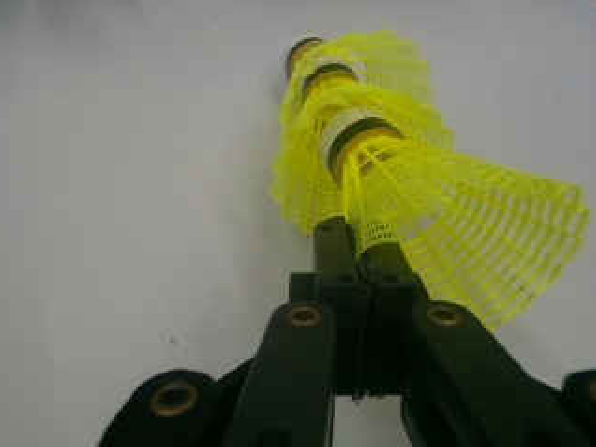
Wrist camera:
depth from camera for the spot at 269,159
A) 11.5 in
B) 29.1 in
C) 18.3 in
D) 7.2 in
D) 7.2 in

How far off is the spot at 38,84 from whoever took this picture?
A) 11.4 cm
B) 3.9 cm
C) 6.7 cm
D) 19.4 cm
D) 19.4 cm

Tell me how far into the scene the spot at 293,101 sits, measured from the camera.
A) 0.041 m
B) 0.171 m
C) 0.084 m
B) 0.171 m

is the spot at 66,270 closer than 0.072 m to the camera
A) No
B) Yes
A) No

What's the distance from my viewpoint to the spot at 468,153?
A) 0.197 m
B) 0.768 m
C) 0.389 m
A) 0.197 m

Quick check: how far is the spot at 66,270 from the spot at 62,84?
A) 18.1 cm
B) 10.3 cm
B) 10.3 cm

